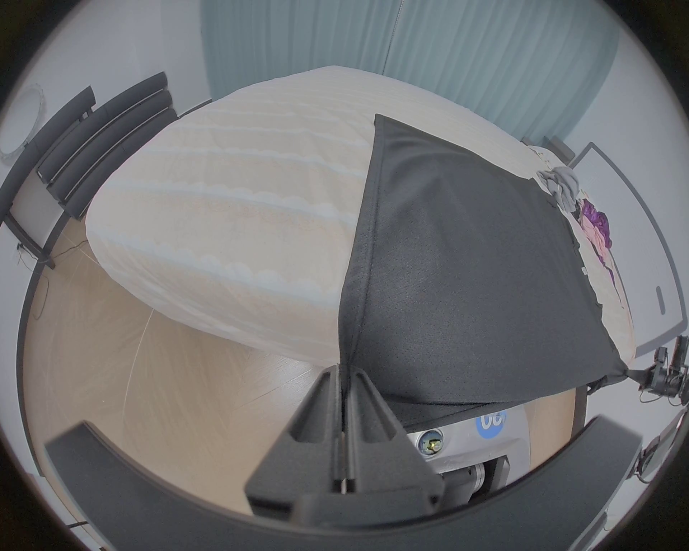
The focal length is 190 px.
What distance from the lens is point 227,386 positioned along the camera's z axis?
41.8cm

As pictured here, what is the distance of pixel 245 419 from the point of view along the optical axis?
387 mm

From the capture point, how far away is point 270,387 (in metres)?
0.44

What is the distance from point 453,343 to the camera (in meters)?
0.14

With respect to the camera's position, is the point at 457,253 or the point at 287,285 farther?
the point at 457,253

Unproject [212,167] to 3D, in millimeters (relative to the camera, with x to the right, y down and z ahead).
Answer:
(-156, -129, 174)

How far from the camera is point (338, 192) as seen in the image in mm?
181

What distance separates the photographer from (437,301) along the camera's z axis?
0.15m

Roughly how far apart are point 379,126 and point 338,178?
0.17 meters

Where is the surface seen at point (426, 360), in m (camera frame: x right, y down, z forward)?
(0.062, 0.064, 0.126)

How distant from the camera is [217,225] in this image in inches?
5.72

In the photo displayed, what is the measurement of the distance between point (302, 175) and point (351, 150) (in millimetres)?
92

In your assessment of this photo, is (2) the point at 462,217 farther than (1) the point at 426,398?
Yes

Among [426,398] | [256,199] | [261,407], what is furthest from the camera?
[261,407]

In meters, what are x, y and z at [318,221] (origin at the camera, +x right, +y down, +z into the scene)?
(-0.023, -0.048, 0.161)

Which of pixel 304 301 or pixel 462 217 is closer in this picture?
pixel 304 301

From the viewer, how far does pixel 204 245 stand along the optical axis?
0.458ft

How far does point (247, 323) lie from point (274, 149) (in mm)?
212

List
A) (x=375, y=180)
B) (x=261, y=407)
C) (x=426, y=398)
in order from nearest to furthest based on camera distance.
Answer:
(x=426, y=398), (x=375, y=180), (x=261, y=407)

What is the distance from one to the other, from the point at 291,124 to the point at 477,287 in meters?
0.34

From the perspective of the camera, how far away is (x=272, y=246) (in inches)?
5.75

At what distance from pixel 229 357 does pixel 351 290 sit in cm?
50.3

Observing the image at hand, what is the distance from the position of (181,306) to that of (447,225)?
1.102 ft
